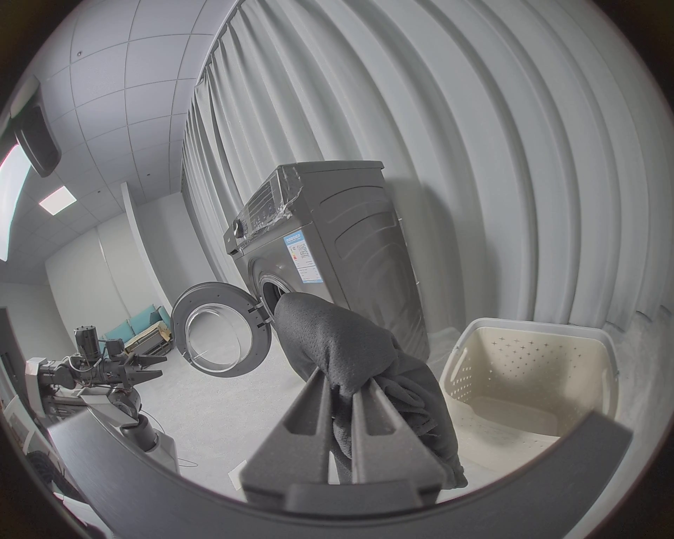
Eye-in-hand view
At what distance from the camera does the spot at x=262, y=337 appear? Roughly is fine.

74 cm

how about the spot at x=203, y=247, is it farther than 900 cm from the camera
Return a boolean.

False

If you measured from the camera, how much farther would the spot at x=190, y=263 be than the spot at x=413, y=257? Roughly is fine.

272 cm

Is it the case that the spot at x=283, y=271 lies farther from the camera than the spot at x=360, y=153? Return a boolean.

False

